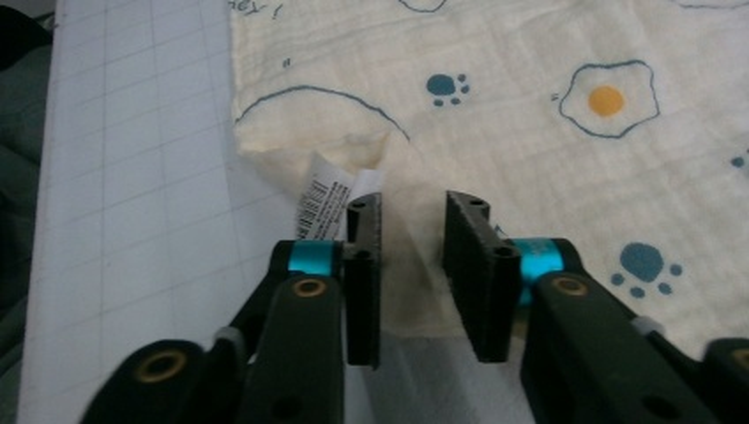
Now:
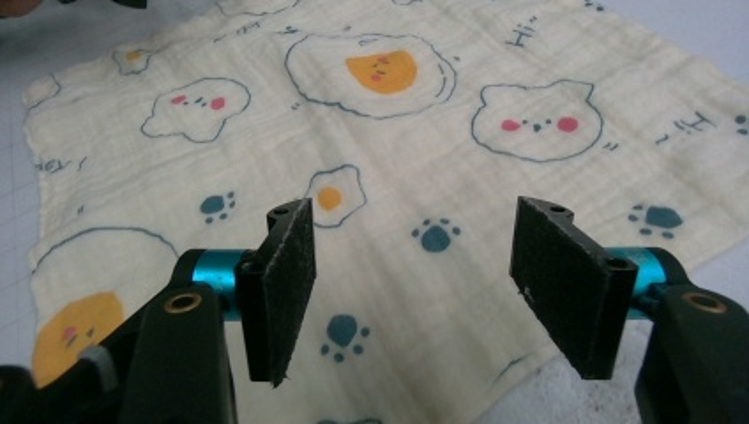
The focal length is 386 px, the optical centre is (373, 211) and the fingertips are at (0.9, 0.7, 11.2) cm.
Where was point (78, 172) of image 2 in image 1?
[274, 20]
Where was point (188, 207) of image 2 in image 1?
[410, 82]
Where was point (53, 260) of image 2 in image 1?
[261, 113]
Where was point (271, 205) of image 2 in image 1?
[518, 101]
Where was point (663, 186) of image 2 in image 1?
out of view
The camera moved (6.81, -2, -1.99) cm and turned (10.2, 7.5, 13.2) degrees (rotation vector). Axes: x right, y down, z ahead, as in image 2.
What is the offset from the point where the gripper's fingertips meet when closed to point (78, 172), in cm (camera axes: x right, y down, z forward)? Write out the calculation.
In image 1: (274, 20)
Lens distortion: small
With the camera's turn undone = (274, 20) rotated by (-10.2, -7.5, -13.2) degrees = (193, 124)
Parallax in x = 193 - 78 = 115 px
Pixels from centre = 193 - 373 = -180 px
Depth = (focal length · move right - pixels from centre · move ahead) / parallax = (386 · 6.81 - (-180) · (-1.99)) / 115 = (2628.66 - 358.2) / 115 = 2270.46 / 115 = 19.7 cm
Right of the camera ≈ -15.3 cm
Down from the camera ≈ -2.0 cm
From the fingertips = (right, down, depth) - fingertips = (-15.3, -2.0, 19.7) - (0.9, 0.7, 11.2) = (-16.2, -2.7, 8.5) cm
If I closed now, would that point be between the fingertips? no
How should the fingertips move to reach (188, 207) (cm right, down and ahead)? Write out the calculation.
In image 1: (410, 82)
Lens distortion: small
With the camera's turn undone = (410, 82) rotated by (-10.2, -7.5, -13.2) degrees = (338, 155)
Parallax in x = 338 - 188 = 150 px
Pixels from centre = 338 - 373 = -35 px
Depth = (focal length · move right - pixels from centre · move ahead) / parallax = (386 · 6.81 - (-35) · (-1.99)) / 150 = (2628.66 - 69.65) / 150 = 2559.01 / 150 = 17.1 cm
Right of the camera = (x - centre x) · depth / focal length = (188 - 373) · 17.1 / 386 = -8.2 cm
Down from the camera = (y - centre y) · depth / focal length = (207 - 211) · 17.1 / 386 = -0.2 cm
From the fingertips = (right, down, depth) - fingertips = (-8.2, -0.2, 17.1) - (0.9, 0.7, 11.2) = (-9.1, -0.9, 5.9) cm
If I closed now, would that point be between the fingertips? no
